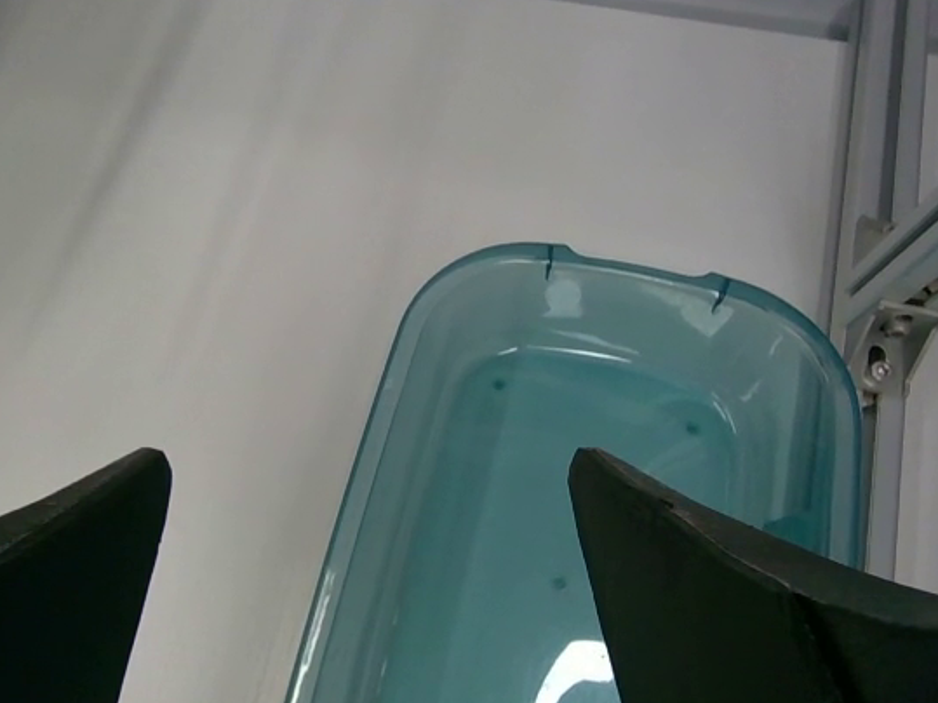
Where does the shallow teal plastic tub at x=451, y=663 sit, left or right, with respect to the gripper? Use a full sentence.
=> With respect to the fingers, the shallow teal plastic tub at x=451, y=663 is located on the right.
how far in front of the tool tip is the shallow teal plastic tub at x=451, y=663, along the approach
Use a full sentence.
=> Moving straight along its axis, the tool tip reaches the level of the shallow teal plastic tub at x=451, y=663 after 0.046 metres.
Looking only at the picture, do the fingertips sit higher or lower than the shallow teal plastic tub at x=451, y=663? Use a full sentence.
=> The fingertips are higher in the picture.
